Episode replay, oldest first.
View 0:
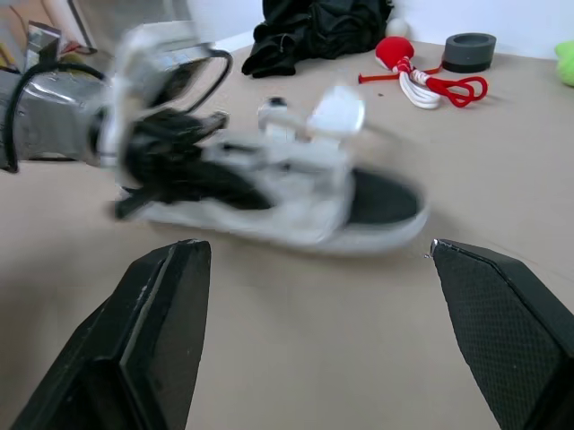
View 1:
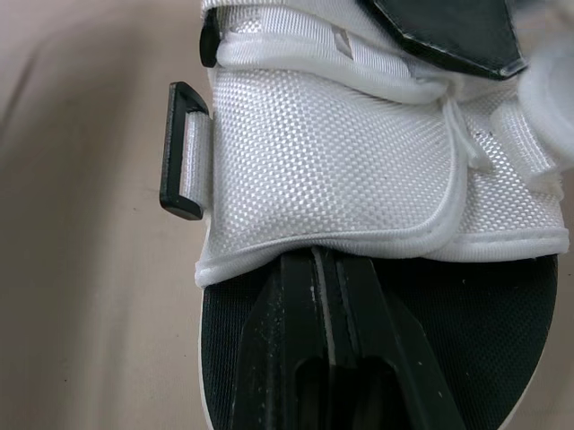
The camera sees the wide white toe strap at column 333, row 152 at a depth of 7.7 cm.
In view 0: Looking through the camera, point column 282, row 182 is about 25.1 cm away.
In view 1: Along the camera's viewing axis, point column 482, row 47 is 8.4 cm out.
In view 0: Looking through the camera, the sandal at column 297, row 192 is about 24.7 cm away.
